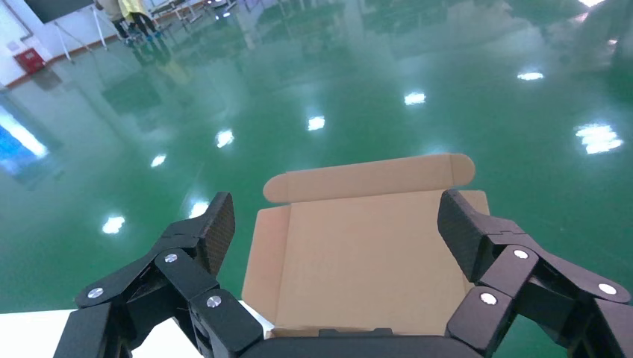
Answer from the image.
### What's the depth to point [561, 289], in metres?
The depth is 0.093 m.

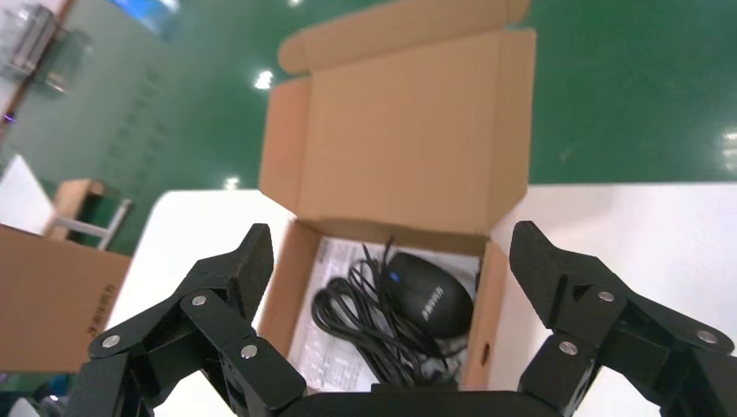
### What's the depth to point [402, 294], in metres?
The depth is 0.349 m.

